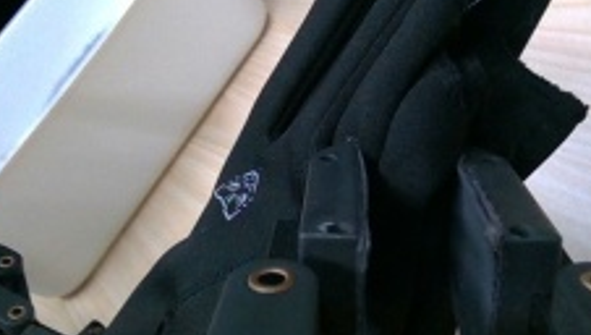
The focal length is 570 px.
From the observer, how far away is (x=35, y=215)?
356 mm

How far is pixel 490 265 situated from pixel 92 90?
0.317m

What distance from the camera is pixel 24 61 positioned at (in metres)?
0.503

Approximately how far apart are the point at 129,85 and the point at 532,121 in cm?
30.2

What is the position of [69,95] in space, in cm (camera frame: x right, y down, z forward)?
(-13.0, -4.2, 34.0)

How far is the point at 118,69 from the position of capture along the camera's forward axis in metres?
0.355

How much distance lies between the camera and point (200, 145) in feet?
1.321

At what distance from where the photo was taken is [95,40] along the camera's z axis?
52.8 centimetres

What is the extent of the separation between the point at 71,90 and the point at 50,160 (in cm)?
4.4

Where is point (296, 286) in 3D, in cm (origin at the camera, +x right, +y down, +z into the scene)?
(0.0, 1.4, 6.8)

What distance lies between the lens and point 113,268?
15.41 inches

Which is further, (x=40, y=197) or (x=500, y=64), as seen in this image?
(x=40, y=197)

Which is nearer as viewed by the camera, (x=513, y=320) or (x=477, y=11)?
(x=513, y=320)

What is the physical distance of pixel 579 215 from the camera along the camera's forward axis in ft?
0.692

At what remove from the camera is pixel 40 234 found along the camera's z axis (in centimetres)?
36.3

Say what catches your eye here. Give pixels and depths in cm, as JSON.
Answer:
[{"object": "bin", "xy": [79, 79], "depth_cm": 34.1}, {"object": "glove", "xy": [370, 79], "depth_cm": 10.0}]

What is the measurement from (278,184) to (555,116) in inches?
2.22

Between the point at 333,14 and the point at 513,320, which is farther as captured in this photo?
the point at 333,14
